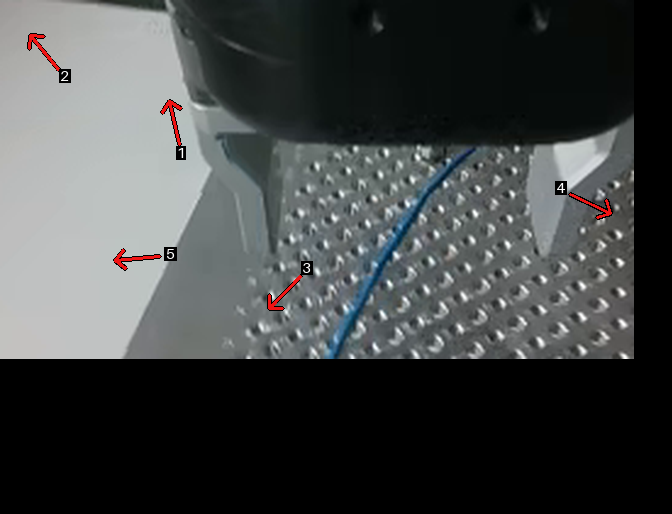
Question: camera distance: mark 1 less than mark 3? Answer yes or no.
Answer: No

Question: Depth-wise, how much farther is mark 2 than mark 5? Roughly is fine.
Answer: Approx. 0.5 metres

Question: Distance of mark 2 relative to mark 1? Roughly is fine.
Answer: Approx. 0.4 metres

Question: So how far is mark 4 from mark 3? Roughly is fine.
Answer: Approx. 0.2 metres

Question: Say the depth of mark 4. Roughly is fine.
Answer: Approx. 0.4 metres

